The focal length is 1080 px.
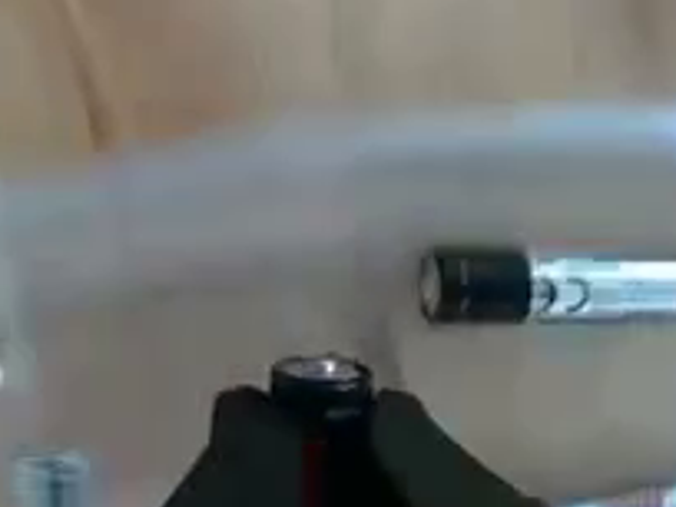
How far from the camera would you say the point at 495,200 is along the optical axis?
0.517 ft

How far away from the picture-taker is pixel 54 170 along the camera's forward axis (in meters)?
0.144

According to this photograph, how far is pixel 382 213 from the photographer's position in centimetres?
15.4

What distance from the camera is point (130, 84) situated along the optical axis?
14.6cm

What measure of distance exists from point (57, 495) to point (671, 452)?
9.0 centimetres

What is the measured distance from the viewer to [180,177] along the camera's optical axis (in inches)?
5.81

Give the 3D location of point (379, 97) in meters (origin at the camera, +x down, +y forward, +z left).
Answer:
(-0.022, 0.153, -0.005)

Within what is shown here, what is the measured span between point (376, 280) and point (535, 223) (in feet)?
0.082

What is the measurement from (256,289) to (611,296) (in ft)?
0.168

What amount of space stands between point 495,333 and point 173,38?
6.2 centimetres

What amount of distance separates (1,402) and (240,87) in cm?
5.4

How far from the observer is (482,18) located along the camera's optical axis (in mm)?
156

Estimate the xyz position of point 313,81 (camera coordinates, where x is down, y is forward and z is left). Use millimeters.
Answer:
(-24, 151, 4)

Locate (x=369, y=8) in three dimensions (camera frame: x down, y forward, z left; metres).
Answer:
(-0.034, 0.153, -0.004)

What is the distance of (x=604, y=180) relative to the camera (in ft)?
0.530

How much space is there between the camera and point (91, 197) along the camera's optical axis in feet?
0.475

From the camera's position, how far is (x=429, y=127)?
155 millimetres

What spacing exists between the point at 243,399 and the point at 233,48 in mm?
61
